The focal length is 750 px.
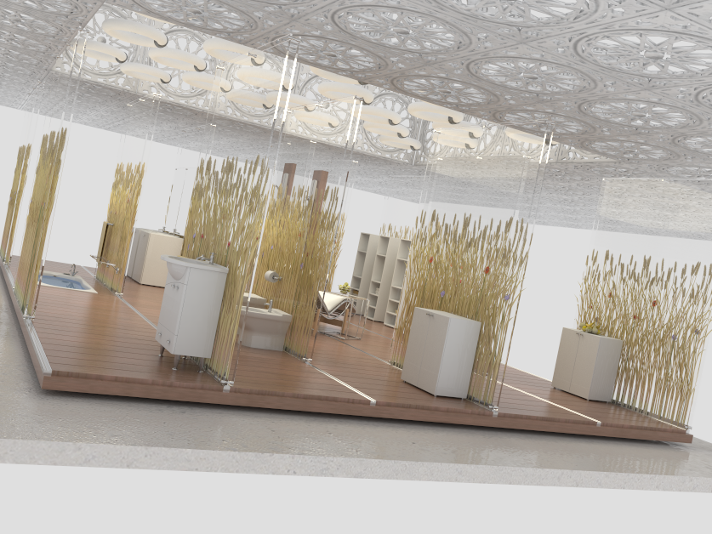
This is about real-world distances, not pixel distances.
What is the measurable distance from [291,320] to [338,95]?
3426 millimetres

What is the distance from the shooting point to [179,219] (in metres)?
12.0

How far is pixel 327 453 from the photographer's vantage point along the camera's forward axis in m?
4.90

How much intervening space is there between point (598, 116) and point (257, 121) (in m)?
3.24

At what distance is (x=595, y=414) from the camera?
7.67 metres

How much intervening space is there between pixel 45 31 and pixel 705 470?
7.77 meters

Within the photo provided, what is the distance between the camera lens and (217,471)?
4.49 metres

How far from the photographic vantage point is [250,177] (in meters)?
5.66

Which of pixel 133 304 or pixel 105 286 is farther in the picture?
pixel 105 286

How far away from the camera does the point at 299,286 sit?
760 centimetres

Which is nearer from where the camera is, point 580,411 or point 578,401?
point 580,411

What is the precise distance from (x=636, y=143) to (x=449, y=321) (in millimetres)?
2912

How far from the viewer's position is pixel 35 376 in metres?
5.33

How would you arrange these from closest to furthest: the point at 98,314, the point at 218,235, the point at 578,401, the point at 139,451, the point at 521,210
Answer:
the point at 139,451, the point at 218,235, the point at 521,210, the point at 98,314, the point at 578,401

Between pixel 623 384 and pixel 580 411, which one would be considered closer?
pixel 580 411

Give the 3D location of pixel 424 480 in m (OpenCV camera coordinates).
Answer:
(0.46, 1.46, 5.20)

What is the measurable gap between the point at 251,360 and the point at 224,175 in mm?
1695

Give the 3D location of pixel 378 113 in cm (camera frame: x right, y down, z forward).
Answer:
(30, -208, 1020)

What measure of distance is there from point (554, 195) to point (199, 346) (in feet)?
31.0

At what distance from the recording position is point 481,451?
5.85 m

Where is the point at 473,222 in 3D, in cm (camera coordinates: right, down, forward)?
(113, -43, 733)

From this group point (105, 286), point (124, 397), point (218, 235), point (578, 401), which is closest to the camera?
point (124, 397)

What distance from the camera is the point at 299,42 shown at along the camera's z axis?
17.9 ft
